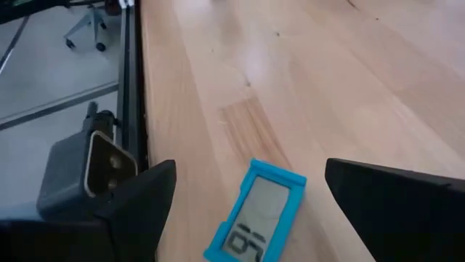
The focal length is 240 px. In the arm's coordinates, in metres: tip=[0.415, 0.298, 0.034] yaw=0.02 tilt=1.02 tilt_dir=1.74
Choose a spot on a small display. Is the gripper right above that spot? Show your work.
Small display: pixel (258, 221)
Spot straight below the gripper: (263, 198)
Gap right in the picture ~ -0.003 m
Gap up in the picture ~ -0.013 m
Picture right, in the arm's axes = (cos(yaw), sin(yaw)) = (cos(0.02), sin(0.02)) = (1.000, 0.020)
Picture up, in the arm's axes = (-sin(yaw), cos(yaw)) = (-0.020, 1.000)
Move = gap right * picture right + gap up * picture up = -0.003 * (1.000, 0.020) + (-0.013) * (-0.020, 1.000) = (-0.003, -0.013) m
New position = tip + move = (0.415, 0.298) + (-0.003, -0.013) = (0.412, 0.285) m
Length of the move = sqrt((-0.003)**2 + (-0.013)**2) = 0.013 m
Lined up (within 0.02 m)? 0.013 < 0.02, so yes
